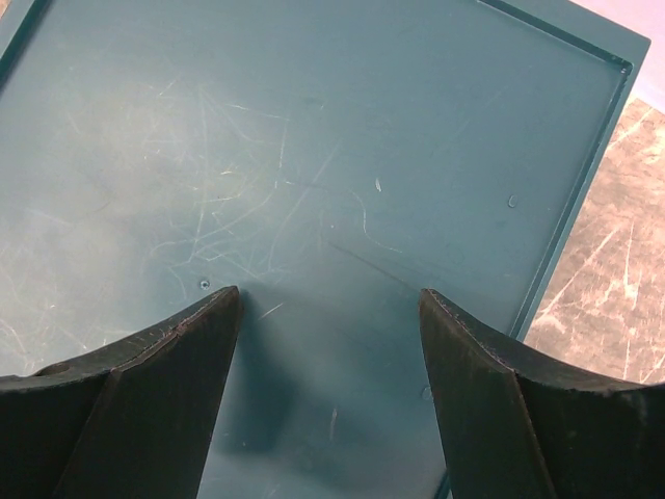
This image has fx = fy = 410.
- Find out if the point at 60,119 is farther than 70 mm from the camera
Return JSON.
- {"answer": true}
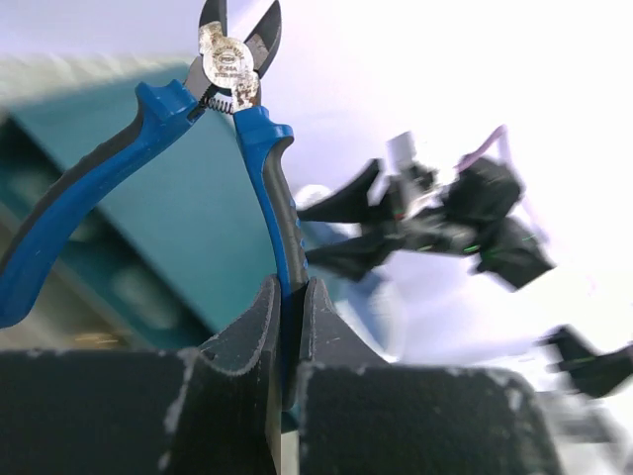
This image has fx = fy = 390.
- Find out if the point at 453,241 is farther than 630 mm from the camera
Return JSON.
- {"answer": false}
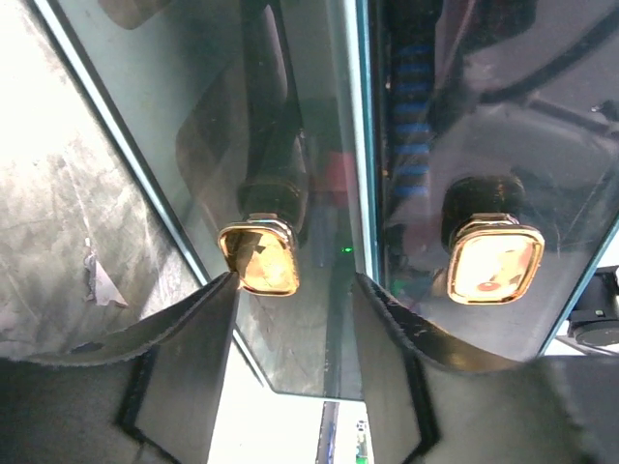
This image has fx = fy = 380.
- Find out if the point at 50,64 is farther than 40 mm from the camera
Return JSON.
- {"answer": true}
